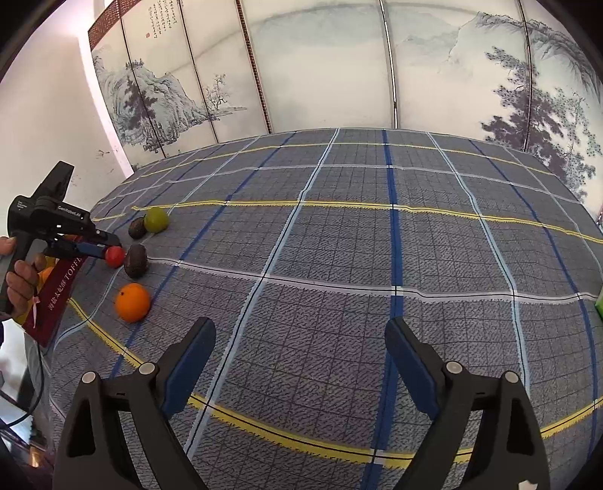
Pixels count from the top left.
The spot at [331, 356] and the orange near [132, 301]: how much farther off is the second one?
~1.2 inches.
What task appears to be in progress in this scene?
A hand-held gripper appears to be picking up or placing small fruit-like items at the left side of the table.
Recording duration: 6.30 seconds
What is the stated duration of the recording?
The stated duration of the recording is 6.30 seconds.
Say how far the spot at [286, 70] is from the spot at [416, 138].
~22.9 inches.
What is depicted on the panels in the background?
A landscape with trees and mountains.
The spot at [331, 356] is how far from the orange near [132, 301]?
~6.7 inches.
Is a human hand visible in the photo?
Yes, at the left edge.
Estimate the distance that separates the spot at [132, 268] and the spot at [235, 384].
~6.9 inches.
